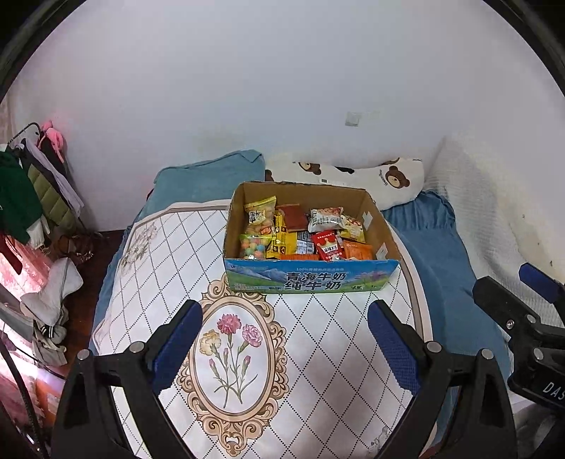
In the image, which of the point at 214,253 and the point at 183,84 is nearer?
the point at 214,253

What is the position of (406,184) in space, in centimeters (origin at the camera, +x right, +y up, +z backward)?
(72.2, 33.5, -113.3)

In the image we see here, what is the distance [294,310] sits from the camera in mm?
425

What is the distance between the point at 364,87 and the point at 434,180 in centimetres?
81.6

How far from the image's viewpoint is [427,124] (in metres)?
1.061

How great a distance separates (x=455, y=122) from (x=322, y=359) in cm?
166.5

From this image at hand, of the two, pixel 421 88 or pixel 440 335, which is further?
pixel 421 88

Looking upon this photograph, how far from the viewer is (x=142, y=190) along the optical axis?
1357 millimetres

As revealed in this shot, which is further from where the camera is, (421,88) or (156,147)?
(156,147)

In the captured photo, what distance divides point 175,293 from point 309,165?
1.118 metres

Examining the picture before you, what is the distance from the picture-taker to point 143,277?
439 millimetres

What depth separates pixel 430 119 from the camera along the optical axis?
1.030 m

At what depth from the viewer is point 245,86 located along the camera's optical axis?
3.113ft

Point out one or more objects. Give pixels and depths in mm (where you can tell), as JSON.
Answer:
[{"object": "open cardboard box", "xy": [311, 281], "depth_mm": 412}, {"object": "flower medallion", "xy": [230, 353], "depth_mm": 354}, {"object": "bear-print pillow", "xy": [371, 180], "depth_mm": 1188}, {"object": "teal pillow", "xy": [208, 184], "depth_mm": 1198}, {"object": "clothes rack", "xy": [32, 191]}]

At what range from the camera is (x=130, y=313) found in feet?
1.218

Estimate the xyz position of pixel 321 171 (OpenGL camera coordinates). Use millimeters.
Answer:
(212, 416, -1269)

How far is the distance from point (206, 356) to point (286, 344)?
15.5 cm

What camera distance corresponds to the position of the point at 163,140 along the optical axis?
1.115 meters
